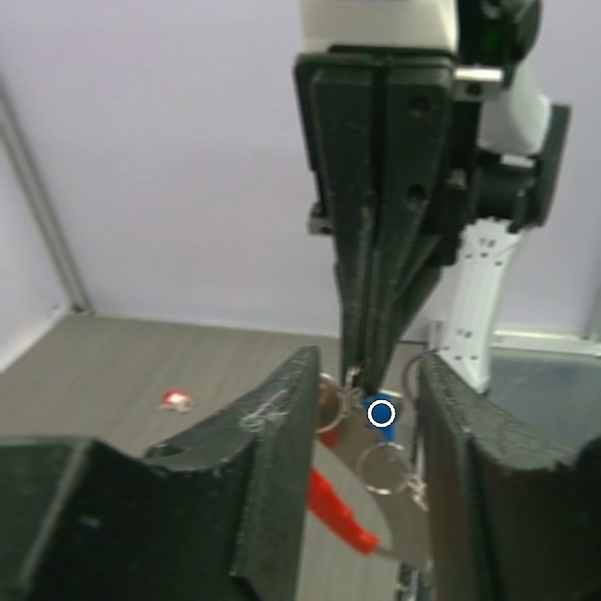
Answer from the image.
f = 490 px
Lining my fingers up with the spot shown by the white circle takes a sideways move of 0.2 inches to the right.
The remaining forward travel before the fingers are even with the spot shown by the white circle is 0.4 inches.
